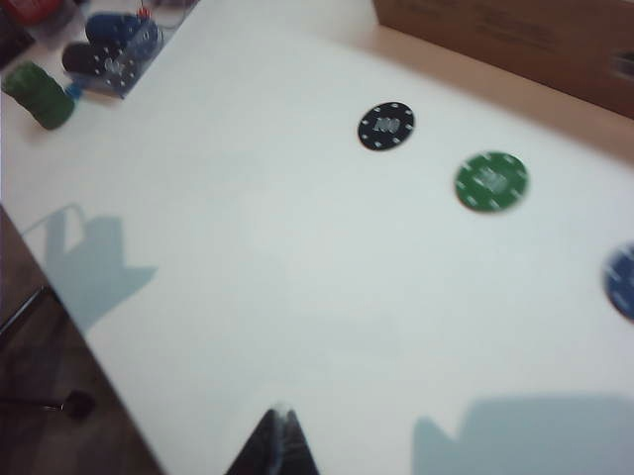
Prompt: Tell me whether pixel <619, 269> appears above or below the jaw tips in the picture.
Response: above

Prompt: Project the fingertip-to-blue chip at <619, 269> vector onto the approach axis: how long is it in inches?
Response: around 4.5 inches

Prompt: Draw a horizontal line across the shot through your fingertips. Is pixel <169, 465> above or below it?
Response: below

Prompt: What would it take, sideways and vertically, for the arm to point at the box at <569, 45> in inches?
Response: right 5.3 inches and up 1.7 inches

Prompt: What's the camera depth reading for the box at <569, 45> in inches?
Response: around 9.3 inches

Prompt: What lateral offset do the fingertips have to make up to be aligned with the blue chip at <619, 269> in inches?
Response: right 5.8 inches

